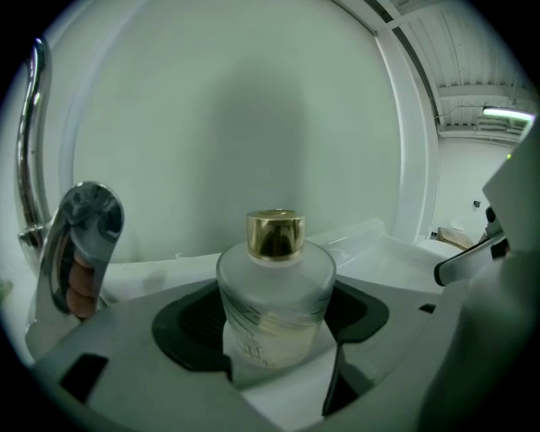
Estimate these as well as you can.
What distance is the spot at (272, 134) from the camera at, in inches? 10.3
What's the z-distance of the spot at (183, 213) from the camera, in inches? 8.8
Ranking the spot at (305, 197) and the spot at (348, 249) by distance from the camera, which comes out farther? spot at (305, 197)
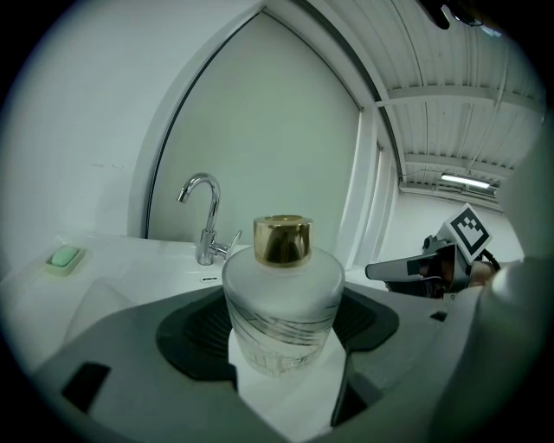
What distance is the spot at (333, 139) from the camera at, in inches? 39.8
What's the z-distance of the spot at (330, 172) from the camera, in inches? 41.3
Ranking the spot at (209, 166) and the spot at (327, 249) by distance from the camera, which comes out farther? spot at (327, 249)
